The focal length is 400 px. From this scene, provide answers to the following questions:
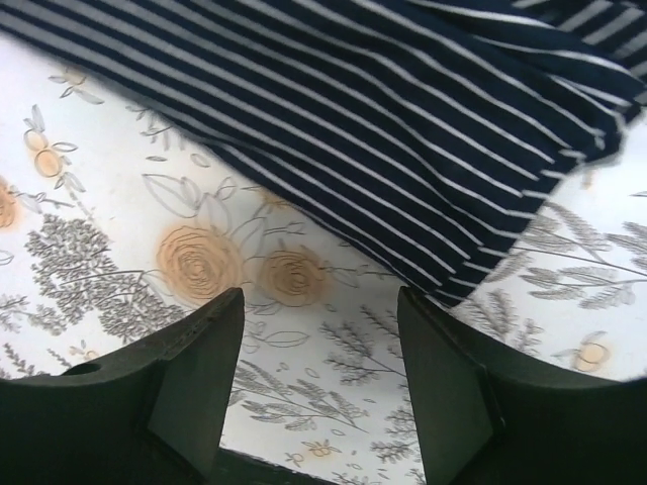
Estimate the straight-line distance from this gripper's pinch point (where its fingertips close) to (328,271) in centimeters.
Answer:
1.5

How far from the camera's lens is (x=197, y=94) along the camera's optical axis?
0.465ft

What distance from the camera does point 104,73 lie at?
0.480 feet

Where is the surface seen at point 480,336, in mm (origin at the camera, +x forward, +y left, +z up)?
(96, -38, -22)

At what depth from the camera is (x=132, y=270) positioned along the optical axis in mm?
180

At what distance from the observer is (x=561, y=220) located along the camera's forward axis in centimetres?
13.4

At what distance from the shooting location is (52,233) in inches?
7.15

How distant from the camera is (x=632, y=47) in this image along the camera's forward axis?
0.110m

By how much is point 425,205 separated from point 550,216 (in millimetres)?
42

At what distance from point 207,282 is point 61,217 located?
0.240 ft

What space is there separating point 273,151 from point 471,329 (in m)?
0.089

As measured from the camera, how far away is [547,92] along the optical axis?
0.388ft

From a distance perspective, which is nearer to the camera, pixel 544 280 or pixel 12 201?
pixel 544 280

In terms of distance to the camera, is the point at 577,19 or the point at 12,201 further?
the point at 12,201

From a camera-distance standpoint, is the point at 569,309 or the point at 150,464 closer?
the point at 150,464

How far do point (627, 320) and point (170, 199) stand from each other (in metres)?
0.180

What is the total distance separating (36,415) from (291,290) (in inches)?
4.76

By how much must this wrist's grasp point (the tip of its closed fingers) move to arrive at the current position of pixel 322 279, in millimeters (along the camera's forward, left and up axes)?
(13, -1, 6)

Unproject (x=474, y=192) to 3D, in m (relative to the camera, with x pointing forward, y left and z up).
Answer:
(0.131, -0.050, 0.018)

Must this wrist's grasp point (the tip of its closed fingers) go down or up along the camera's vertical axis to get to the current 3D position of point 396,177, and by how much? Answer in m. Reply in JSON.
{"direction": "up", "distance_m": 0.043}

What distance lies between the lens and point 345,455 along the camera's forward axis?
0.651 ft

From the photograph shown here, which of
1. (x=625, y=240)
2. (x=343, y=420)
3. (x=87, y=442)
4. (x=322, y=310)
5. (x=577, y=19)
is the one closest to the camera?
(x=87, y=442)

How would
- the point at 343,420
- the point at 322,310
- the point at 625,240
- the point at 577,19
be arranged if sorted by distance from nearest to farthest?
1. the point at 577,19
2. the point at 625,240
3. the point at 322,310
4. the point at 343,420

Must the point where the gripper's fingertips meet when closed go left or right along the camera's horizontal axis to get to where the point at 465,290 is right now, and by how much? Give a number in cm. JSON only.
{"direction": "right", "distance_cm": 5.5}

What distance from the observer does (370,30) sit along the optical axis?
121mm

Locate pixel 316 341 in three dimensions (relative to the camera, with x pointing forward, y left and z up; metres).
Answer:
(0.174, 0.003, -0.041)

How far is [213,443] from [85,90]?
13.6cm
